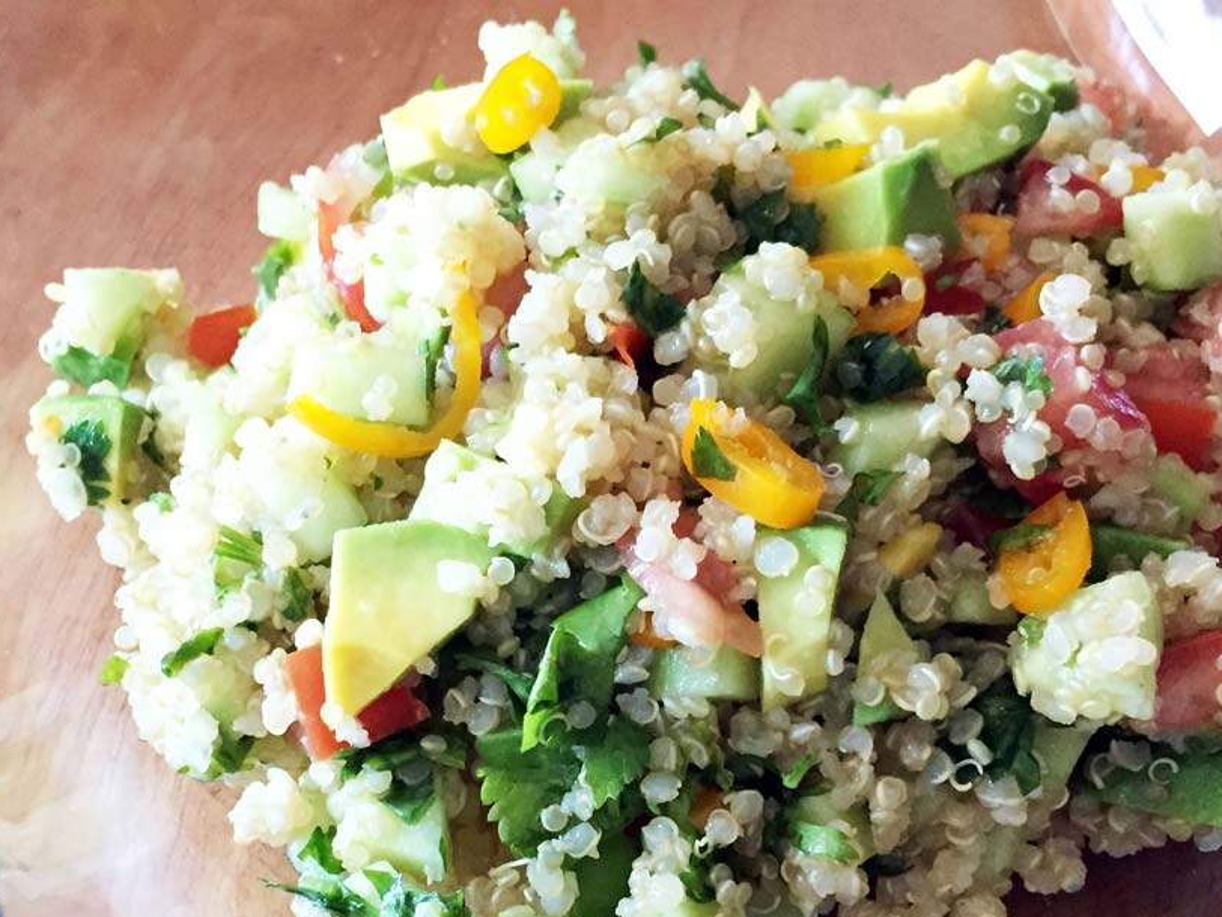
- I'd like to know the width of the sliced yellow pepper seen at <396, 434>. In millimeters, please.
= 18
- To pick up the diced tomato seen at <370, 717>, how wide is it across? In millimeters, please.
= 12
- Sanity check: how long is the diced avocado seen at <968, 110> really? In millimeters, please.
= 31
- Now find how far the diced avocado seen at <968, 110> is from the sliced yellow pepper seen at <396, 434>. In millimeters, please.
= 80
